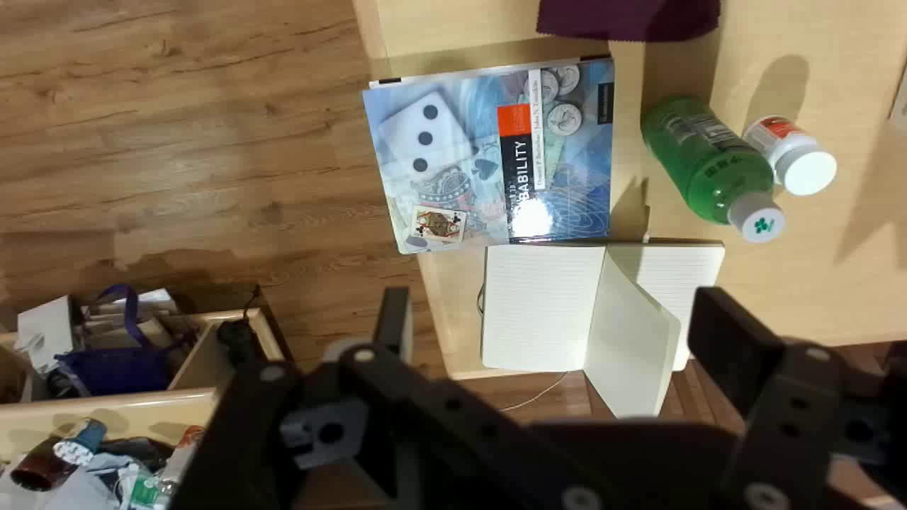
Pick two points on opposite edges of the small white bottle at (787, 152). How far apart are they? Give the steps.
Real span ≈ 9.6 cm
Endpoints: (755, 121), (824, 188)
Span in pixels = √((824 − 755)² + (188 − 121)²) = 96 px
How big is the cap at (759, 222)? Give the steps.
Real span ≈ 3.8 cm
Endpoints: (739, 196), (773, 239)
Span in pixels = √((773 − 739)² + (239 − 196)²) = 55 px
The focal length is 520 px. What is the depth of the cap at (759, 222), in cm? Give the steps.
Depth = focal length × real span / span in pixels = 520 × 3.8 / 55 = 35.9 cm
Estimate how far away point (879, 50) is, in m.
0.495
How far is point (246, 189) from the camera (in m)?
1.462
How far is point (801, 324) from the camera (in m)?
0.692
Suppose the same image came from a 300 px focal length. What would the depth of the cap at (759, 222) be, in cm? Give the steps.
Depth = focal length × real span / span in pixels = 300 × 3.8 / 55 = 20.7 cm
